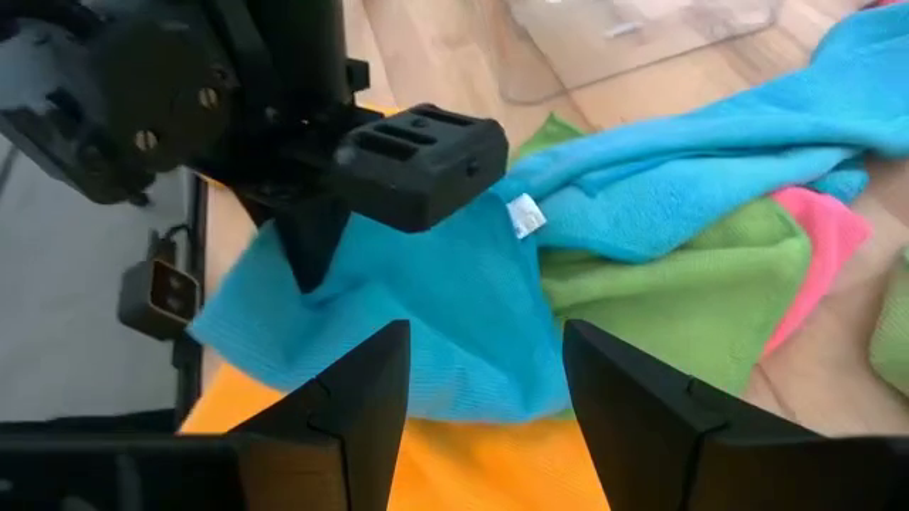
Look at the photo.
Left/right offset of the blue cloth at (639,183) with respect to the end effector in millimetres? right 94 mm
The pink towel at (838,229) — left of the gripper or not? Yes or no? no
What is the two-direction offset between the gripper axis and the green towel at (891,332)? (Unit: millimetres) right 199 mm and down 53 mm
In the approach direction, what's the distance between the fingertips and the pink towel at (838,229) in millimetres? around 126 mm
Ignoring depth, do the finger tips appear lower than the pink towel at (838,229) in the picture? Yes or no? yes
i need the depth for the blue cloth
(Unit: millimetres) around 253 mm
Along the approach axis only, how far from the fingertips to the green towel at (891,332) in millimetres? around 95 mm
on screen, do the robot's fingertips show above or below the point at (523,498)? above
